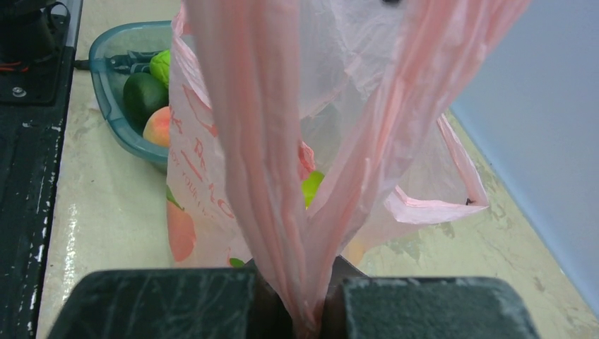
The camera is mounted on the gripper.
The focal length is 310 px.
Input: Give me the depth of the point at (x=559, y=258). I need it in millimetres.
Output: 517 mm
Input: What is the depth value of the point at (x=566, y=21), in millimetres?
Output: 501 mm
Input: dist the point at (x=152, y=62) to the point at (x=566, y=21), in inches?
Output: 26.0 in
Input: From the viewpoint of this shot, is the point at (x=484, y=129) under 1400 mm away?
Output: Yes
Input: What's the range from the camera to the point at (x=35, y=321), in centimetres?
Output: 28.0 cm
